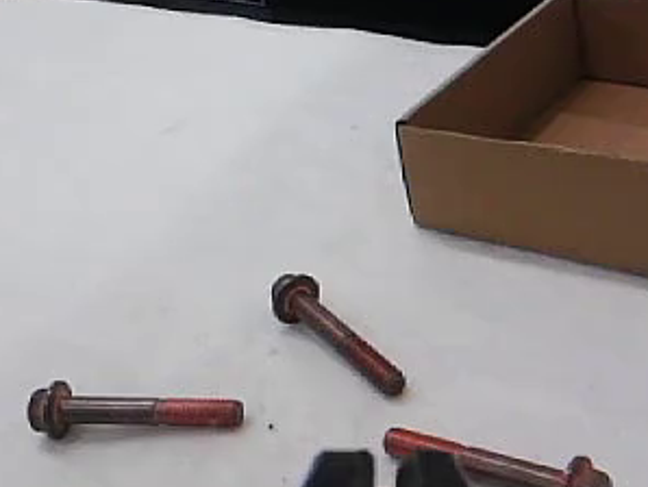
Can you measure pixel (394, 29) to pixel (305, 392)?
A. 40 cm
B. 88 cm
C. 59 cm
A.
How far is pixel (412, 205) away from pixel (57, 442)?
A. 74 cm
B. 155 cm
C. 17 cm
D. 36 cm
C.
Pixel (127, 98) and pixel (368, 422): distance?
A. 33 cm
B. 53 cm
A.
Pixel (368, 422) and pixel (68, 48): which is further from the camera?
A. pixel (368, 422)
B. pixel (68, 48)
B.
How far does pixel (305, 392) lie from the point of view of this shot?
A. 130 cm
B. 243 cm
C. 37 cm
D. 70 cm
C.
Figure out whether pixel (412, 205) or pixel (57, 442) is nearer the camera.
A. pixel (57, 442)
B. pixel (412, 205)
A.
